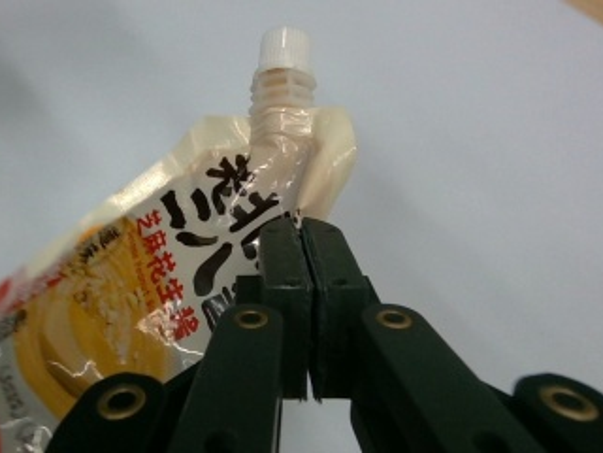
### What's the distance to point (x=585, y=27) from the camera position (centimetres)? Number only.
29.6

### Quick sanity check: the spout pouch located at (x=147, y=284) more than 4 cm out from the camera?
yes

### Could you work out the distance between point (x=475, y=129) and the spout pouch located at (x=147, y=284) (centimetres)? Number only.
20.5

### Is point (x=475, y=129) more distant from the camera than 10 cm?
yes

